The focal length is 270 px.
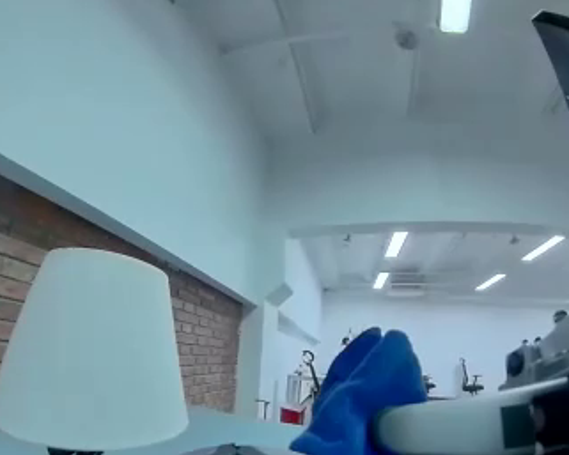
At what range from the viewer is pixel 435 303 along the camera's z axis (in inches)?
242.84

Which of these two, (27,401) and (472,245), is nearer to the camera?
(27,401)

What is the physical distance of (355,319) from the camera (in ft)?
19.991

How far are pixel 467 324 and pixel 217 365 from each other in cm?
668.2

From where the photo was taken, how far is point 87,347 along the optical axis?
6.50 inches

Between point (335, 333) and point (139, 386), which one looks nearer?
point (139, 386)

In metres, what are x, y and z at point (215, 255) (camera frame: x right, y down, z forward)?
(-0.392, 0.152, 1.502)

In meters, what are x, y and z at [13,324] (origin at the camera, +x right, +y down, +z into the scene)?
(-0.739, 0.213, 0.475)

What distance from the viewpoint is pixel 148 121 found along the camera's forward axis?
3.456 ft

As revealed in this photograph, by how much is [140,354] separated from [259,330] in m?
1.970

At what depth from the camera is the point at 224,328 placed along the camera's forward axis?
5.772 ft

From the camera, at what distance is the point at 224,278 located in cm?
157.9

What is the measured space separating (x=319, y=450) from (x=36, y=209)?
37.41 inches

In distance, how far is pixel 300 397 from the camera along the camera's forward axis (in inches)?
146.76

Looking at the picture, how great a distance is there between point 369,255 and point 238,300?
148.01 inches

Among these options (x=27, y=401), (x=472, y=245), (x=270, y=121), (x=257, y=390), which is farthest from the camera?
(x=472, y=245)

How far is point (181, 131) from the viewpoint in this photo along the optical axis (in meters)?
1.313

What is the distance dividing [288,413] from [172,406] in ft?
8.168

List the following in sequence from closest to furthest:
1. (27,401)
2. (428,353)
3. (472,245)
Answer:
(27,401) < (472,245) < (428,353)

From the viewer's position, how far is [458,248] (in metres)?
4.735

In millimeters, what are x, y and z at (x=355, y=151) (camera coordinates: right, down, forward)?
(671, -734, 2663)

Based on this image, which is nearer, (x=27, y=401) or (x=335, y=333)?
(x=27, y=401)

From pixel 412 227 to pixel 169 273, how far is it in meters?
2.040
